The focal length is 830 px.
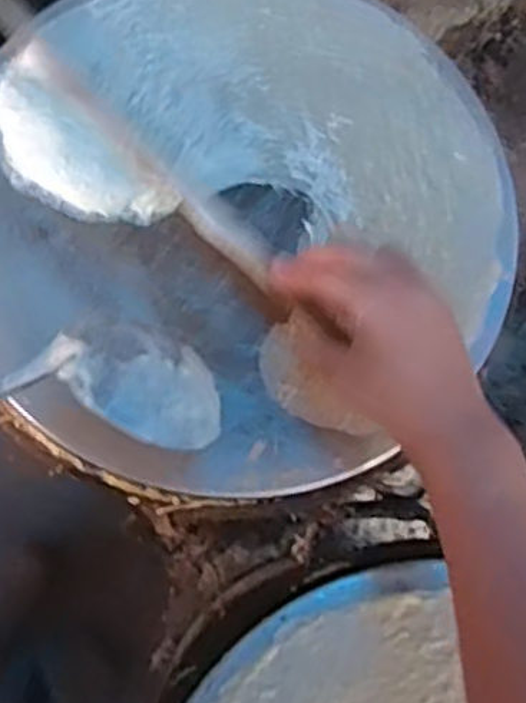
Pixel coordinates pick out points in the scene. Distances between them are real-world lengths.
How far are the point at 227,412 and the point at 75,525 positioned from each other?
2.903ft

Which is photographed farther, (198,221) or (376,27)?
(376,27)

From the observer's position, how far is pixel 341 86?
56.1cm

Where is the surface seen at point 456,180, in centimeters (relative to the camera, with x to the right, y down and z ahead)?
(13.0, -11.7, 55.8)

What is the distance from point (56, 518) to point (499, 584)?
1017 mm

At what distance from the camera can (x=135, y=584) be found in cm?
134.9

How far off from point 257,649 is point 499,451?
0.196 m

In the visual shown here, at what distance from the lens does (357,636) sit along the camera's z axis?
0.520 meters

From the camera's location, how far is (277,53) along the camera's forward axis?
0.561m

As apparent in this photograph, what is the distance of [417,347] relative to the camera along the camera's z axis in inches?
17.01

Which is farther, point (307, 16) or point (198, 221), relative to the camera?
point (307, 16)

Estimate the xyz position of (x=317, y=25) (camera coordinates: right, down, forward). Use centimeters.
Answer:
(4.1, -23.6, 57.3)

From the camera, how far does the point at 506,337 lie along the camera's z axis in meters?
1.402

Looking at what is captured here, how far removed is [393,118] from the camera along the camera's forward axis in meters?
0.561

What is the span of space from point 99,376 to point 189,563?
621 mm

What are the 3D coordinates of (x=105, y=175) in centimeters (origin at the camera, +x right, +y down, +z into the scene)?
(-10.0, -11.2, 51.0)

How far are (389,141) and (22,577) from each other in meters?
0.984

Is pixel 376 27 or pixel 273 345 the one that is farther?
pixel 376 27

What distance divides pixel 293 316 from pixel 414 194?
4.72 inches

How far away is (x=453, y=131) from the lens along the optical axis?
0.569 metres

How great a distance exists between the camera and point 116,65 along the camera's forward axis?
21.42 inches
